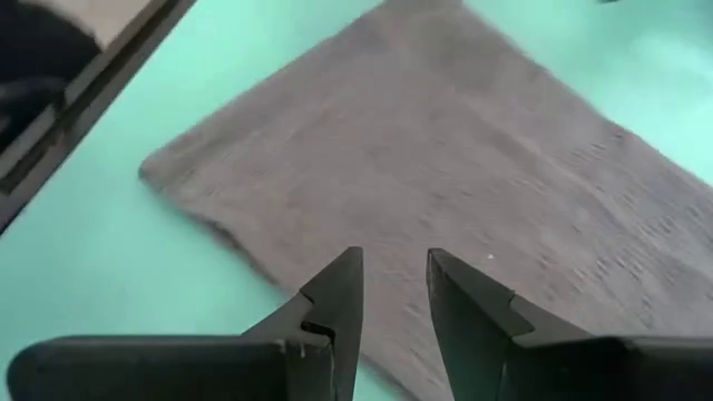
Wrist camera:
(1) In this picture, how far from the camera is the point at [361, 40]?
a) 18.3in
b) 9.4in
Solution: b)
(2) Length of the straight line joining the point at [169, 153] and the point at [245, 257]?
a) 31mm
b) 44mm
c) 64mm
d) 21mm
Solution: c)
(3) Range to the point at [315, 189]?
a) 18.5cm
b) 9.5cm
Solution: a)
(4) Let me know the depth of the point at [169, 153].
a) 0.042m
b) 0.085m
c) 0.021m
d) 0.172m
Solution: d)
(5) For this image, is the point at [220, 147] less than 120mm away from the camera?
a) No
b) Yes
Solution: a)
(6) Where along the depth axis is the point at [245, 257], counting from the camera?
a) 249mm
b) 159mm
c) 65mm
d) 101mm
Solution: b)
